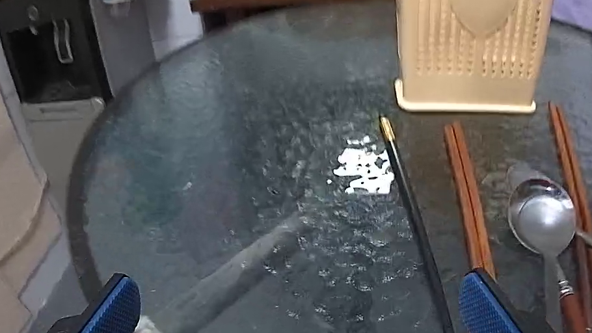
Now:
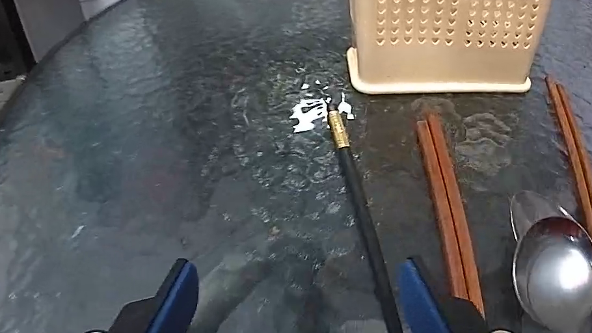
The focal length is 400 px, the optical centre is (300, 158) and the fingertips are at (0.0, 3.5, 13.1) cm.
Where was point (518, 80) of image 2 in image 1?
[524, 103]
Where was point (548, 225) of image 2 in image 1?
[533, 184]
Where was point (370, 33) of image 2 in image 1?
[411, 65]
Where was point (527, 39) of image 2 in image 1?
[529, 70]
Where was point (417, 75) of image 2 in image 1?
[446, 98]
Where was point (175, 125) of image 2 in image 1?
[241, 151]
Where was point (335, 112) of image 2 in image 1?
[384, 118]
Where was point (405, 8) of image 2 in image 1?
[437, 46]
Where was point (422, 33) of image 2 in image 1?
[449, 65]
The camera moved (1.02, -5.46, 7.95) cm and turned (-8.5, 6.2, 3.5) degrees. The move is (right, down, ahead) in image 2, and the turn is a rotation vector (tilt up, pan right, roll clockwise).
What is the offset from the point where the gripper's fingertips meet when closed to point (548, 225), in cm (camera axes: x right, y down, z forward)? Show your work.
Match in image 1: (533, 184)
Lens distortion: large, but it has little effect on this depth
With the camera's turn undone = (533, 184) rotated by (8.5, -6.2, -3.5) degrees = (478, 112)
Disparity in y = 112 − 225 = -113 px
Pixels from centre = 112 − 158 = -46 px
Depth = (focal length × move down − pixels from centre × move ahead) / disparity = (400 × (-5.46) − (-46) × 7.95) / (-113) = (-2184 − (-365.7)) / (-113) = -1818.3 / (-113) = 16.1 cm
Right of the camera ≈ 11.7 cm
Down from the camera ≈ 3.1 cm
From the fingertips = (right, down, depth) − fingertips = (11.7, 3.1, 16.1) − (0.0, 3.5, 13.1) = (11.7, -0.4, 3.0) cm
Between the fingers? no
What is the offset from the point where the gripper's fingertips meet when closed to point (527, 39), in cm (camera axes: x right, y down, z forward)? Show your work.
Match in image 1: (529, 70)
Lens distortion: too large to triangulate
Estimated depth ≈ 22.7 cm
Right of the camera ≈ 15.1 cm
Down from the camera ≈ -8.0 cm
From the fingertips = (right, down, depth) − fingertips = (15.1, -8.0, 22.7) − (0.0, 3.5, 13.1) = (15.1, -11.5, 9.6) cm
Between the fingers? no
